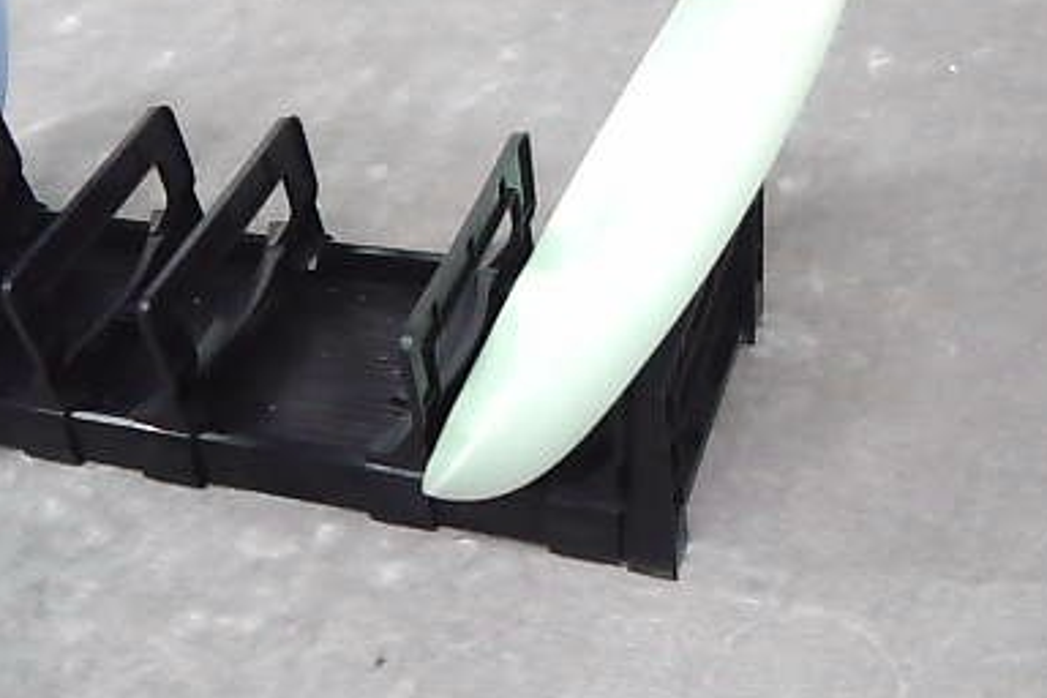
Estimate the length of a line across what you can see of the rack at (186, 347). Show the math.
Physical size ≈ 12.4 cm
Edge pixels: (213, 482), (281, 120)
Size in the image = sqrt((281 - 213)^2 + (482 - 120)^2) = 368 px
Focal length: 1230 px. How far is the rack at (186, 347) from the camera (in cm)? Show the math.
Depth = focal length * physical size / size in the image = 1230 * 12.4 / 368 = 41.4 cm
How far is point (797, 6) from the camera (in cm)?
25.2
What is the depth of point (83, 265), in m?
0.500
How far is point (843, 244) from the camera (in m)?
0.450
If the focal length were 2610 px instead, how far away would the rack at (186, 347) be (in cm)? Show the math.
Depth = focal length * physical size / size in the image = 2610 * 12.4 / 368 = 87.9 cm
